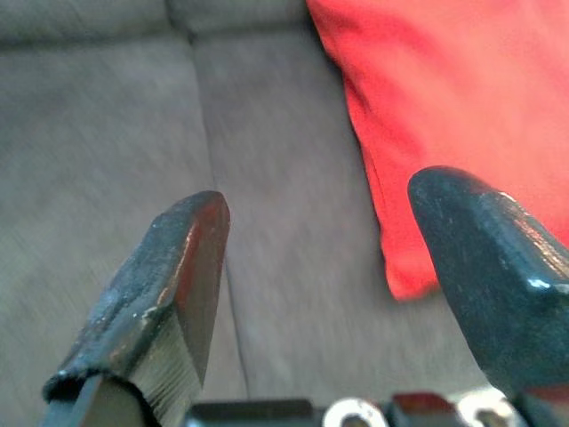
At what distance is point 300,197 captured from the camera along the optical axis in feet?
1.18

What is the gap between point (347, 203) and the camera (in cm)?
35.4

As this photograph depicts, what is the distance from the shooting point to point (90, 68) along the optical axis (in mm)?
440

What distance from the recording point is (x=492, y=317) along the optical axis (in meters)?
0.07

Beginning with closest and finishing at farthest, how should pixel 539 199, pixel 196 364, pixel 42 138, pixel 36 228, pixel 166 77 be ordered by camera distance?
pixel 196 364
pixel 539 199
pixel 36 228
pixel 42 138
pixel 166 77

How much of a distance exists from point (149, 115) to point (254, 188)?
151mm

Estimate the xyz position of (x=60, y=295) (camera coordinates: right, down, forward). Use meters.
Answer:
(-0.179, 0.073, 0.287)

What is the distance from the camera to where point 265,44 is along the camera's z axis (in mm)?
498

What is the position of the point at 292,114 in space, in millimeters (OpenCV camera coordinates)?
(11, -105, 417)

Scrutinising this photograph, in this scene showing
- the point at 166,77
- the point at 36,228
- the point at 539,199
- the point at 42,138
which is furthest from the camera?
the point at 166,77

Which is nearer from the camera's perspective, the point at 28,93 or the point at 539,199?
the point at 539,199

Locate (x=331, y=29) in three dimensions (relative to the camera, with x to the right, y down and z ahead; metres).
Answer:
(0.056, -0.207, 0.423)

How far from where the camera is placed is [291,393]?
0.31 metres

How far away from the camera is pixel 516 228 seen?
2.55 inches

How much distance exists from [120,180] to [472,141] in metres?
0.32

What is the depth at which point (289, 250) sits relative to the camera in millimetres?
336

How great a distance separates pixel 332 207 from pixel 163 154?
183mm

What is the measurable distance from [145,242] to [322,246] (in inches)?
10.88

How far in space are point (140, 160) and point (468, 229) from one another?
346 mm

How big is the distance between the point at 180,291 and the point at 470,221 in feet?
0.19

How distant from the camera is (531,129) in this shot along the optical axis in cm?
29.5

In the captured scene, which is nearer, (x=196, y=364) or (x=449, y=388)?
(x=196, y=364)

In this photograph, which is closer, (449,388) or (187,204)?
(187,204)
